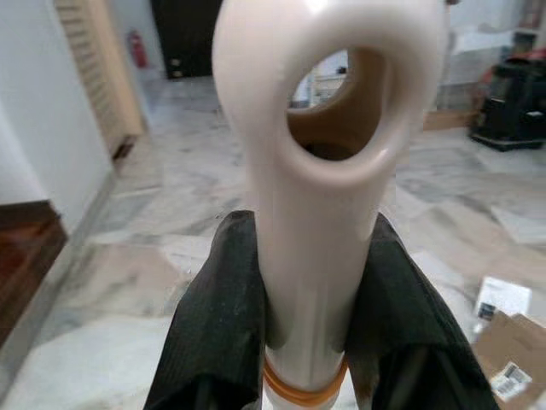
How far off is the point at 445,30 from whoever took this picture?
6.6 cm
Give the 3D distance separating the point at 251,42 and the point at 445,30.
3.7 cm
How far does the point at 251,42 lie from the point of view of this shot?
6.1 cm
